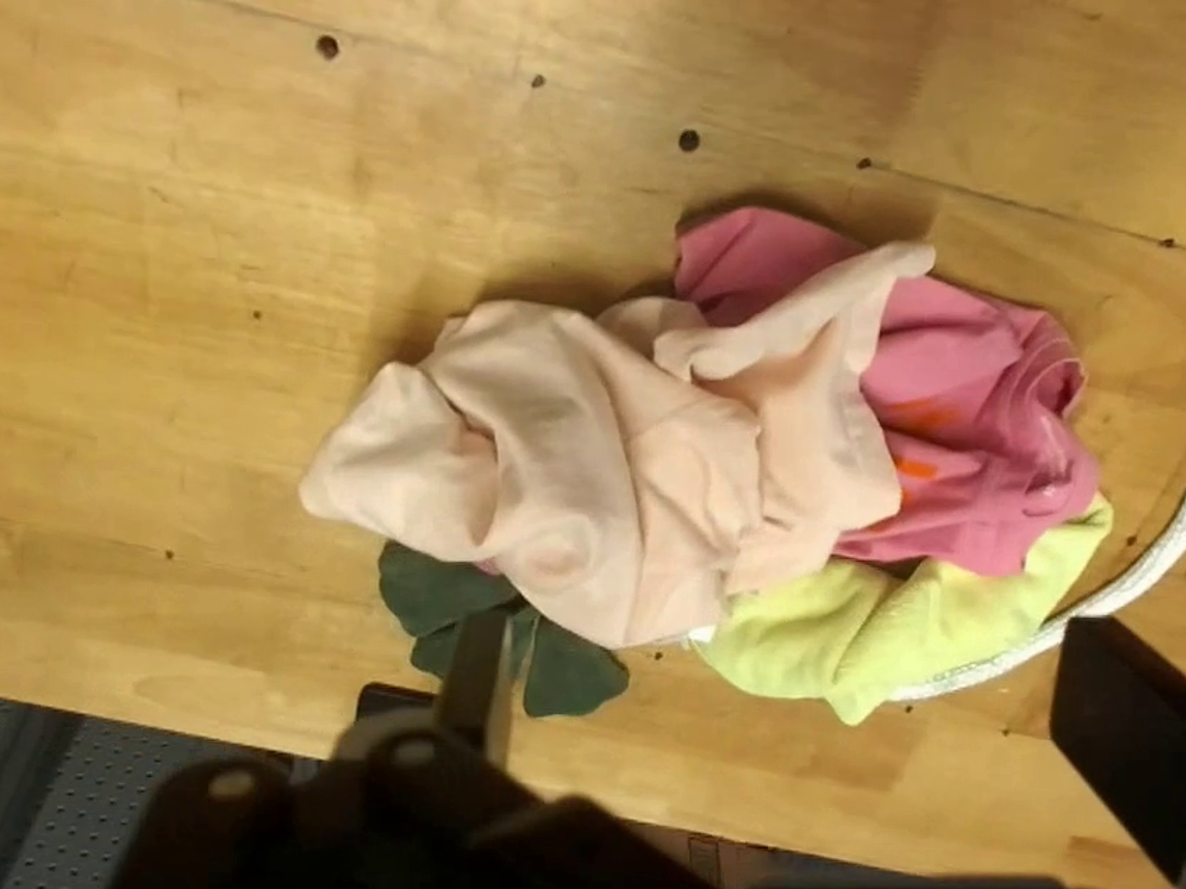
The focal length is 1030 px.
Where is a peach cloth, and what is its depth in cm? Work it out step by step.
Location: (635, 452)
Edge pixels: (310, 510), (879, 428)
Size in pixels = √((879 - 310)² + (510 - 428)²) = 575 px
Actual size ≈ 25.5 cm
Depth = focal length · actual size / size in pixels = 1030 · 25.5 / 575 = 45.7 cm
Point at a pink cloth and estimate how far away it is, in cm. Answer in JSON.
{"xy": [971, 379], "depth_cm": 47.0}
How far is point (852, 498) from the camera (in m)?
0.452
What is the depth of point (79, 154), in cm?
46.9
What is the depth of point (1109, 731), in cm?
14.5
